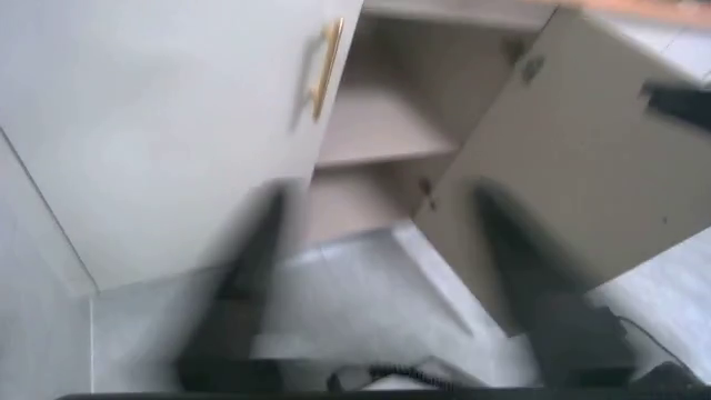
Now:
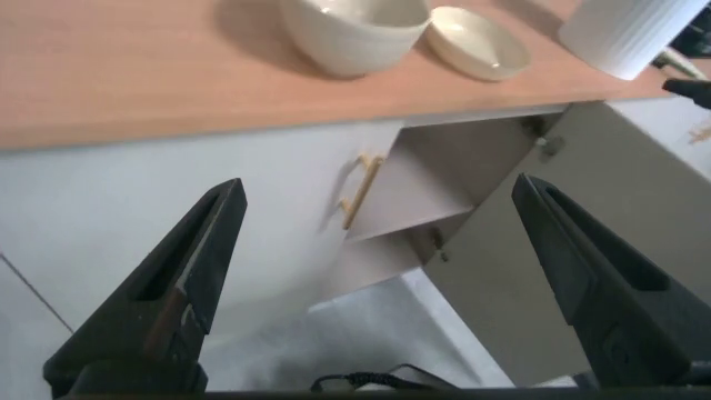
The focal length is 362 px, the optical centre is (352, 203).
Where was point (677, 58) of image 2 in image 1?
out of view
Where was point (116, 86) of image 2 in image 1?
out of view
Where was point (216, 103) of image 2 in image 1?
out of view
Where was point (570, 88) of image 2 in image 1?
out of view
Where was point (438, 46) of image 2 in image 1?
out of view
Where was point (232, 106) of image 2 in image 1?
out of view
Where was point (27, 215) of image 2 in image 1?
out of view
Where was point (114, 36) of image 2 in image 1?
out of view
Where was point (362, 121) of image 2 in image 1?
out of view
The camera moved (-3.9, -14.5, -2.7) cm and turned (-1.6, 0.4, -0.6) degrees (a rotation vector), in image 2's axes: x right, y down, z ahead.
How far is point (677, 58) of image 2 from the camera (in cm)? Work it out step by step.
Match in image 1: out of view, so can't triangulate
Estimated depth ≈ 69.4 cm
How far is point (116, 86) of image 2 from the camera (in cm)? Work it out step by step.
Match in image 1: out of view, so can't triangulate
Estimated depth ≈ 25.9 cm
